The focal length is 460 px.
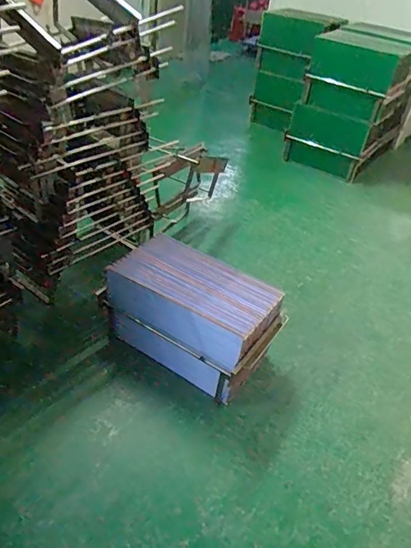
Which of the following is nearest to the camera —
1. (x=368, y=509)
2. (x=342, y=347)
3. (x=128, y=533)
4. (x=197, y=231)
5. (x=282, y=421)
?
(x=128, y=533)

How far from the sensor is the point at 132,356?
1.780 metres

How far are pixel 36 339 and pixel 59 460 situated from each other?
0.545 m

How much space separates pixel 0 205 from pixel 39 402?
0.725m

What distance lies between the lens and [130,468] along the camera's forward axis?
1477 millimetres

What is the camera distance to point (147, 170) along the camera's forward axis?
6.860 feet

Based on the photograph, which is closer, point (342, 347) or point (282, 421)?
point (282, 421)

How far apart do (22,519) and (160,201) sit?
149.8cm

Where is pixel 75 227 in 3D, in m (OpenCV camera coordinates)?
(-0.551, -0.197, 1.933)

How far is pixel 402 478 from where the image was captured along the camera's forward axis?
61.50 inches

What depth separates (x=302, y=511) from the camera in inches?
56.00

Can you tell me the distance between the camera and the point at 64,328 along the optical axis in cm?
184.7

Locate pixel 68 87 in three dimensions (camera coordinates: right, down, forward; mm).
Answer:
(-477, -643, 1617)

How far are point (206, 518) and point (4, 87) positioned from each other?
143.2cm

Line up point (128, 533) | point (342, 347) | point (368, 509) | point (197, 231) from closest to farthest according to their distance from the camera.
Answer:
point (128, 533)
point (368, 509)
point (342, 347)
point (197, 231)

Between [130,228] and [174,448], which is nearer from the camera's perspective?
[174,448]

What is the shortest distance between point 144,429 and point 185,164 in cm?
132.6

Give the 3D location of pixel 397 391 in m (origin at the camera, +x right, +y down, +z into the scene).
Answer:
(0.798, 0.489, 1.897)

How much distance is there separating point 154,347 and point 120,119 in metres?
0.919

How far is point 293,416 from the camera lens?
1.709 meters

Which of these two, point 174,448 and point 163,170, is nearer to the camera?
point 174,448

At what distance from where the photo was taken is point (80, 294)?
83.49 inches

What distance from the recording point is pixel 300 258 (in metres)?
2.576
